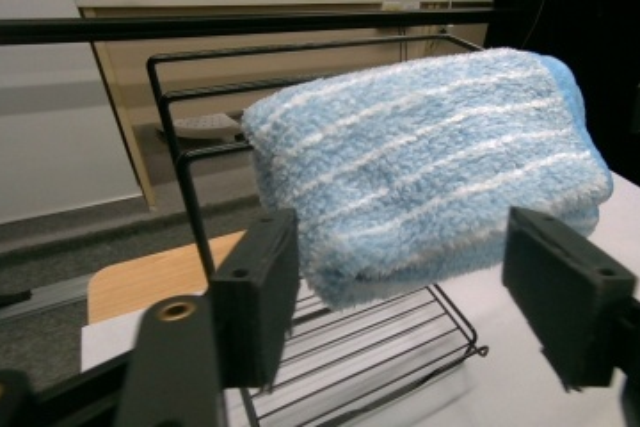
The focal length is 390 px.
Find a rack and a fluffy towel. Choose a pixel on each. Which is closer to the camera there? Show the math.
Rack: pixel (365, 353), depth ≈ 36.9 cm
Fluffy towel: pixel (404, 150), depth ≈ 14.4 cm
Compare the depths: 14.4 < 36.9
Answer: fluffy towel
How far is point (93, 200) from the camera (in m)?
1.293
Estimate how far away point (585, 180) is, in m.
0.151
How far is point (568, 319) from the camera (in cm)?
7.7
